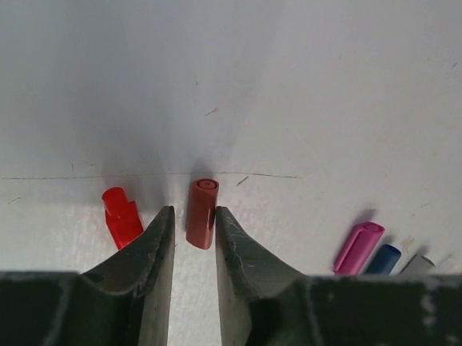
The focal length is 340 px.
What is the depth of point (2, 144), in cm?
12.0
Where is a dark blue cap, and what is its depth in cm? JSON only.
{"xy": [388, 256], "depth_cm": 20.9}
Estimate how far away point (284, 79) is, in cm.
14.0
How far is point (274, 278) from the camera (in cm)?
7.4
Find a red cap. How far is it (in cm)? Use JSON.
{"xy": [124, 222], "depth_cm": 13.8}
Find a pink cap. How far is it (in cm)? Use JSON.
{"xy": [366, 232], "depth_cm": 19.1}
